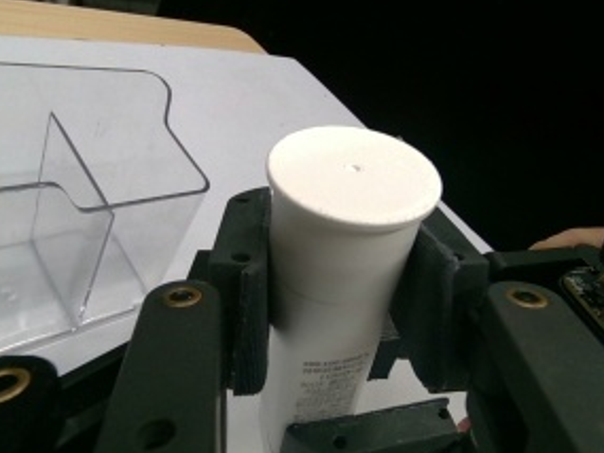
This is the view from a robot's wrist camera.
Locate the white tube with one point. 344,278
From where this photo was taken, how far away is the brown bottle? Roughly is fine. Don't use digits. not in frame
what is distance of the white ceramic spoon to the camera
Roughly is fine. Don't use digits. not in frame
